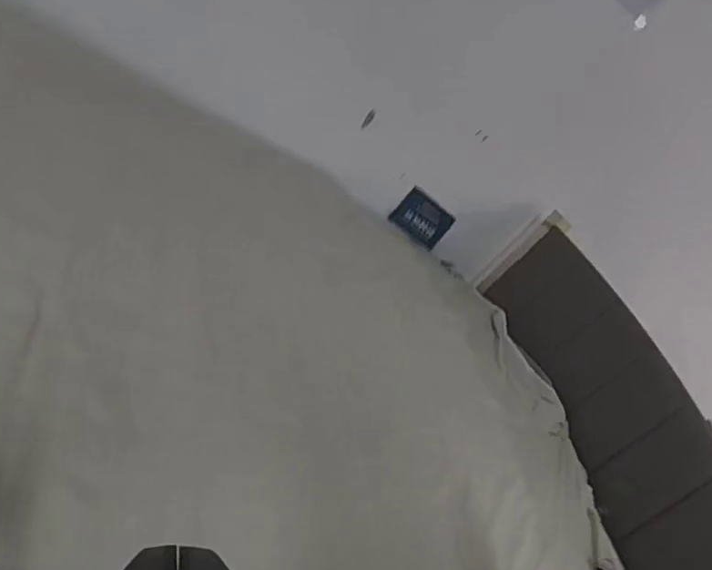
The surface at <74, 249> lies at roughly 38.3 cm from the camera.
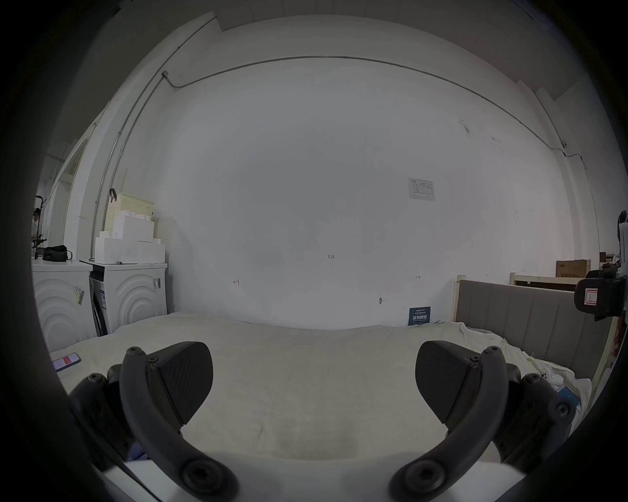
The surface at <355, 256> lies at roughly 118.3 cm from the camera.
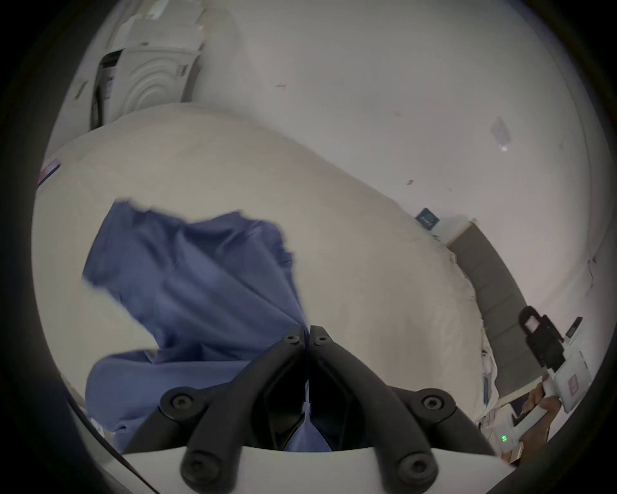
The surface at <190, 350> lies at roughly 16.0 cm from the camera.
